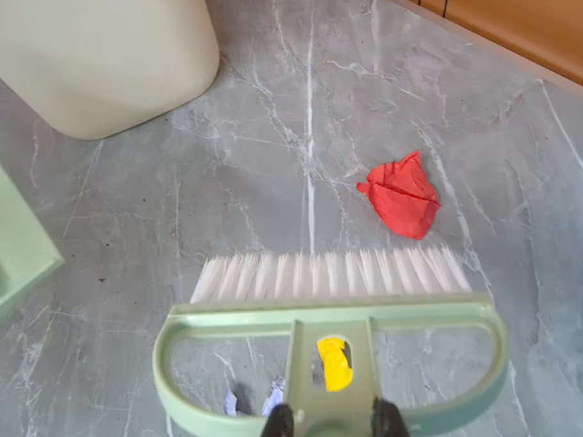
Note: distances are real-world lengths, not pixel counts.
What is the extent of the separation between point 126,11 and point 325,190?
20.9 centimetres

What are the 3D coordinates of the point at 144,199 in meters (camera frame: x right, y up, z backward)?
(-0.131, 0.018, -0.410)

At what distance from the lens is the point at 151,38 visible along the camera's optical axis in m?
0.371

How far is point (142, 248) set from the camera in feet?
1.274

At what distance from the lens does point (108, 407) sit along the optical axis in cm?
33.7

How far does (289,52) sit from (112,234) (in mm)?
247

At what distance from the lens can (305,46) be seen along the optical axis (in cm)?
46.6

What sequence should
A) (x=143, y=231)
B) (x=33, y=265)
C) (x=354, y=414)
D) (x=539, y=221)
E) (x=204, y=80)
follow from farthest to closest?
(x=204, y=80)
(x=143, y=231)
(x=539, y=221)
(x=33, y=265)
(x=354, y=414)

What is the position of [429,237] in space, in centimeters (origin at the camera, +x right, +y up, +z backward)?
(11.5, -1.4, -35.1)

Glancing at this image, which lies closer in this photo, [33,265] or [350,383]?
[350,383]

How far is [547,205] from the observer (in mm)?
346

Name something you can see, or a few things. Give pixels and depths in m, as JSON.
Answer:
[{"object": "red scrap", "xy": [402, 197], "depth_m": 0.349}, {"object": "green brush", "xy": [333, 321], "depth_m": 0.118}]

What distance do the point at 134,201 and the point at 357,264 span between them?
1.043ft

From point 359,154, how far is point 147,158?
203 mm

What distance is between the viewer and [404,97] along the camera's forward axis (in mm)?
417

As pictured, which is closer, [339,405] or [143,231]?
[339,405]

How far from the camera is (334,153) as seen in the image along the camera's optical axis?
40.0cm

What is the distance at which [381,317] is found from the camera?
118mm
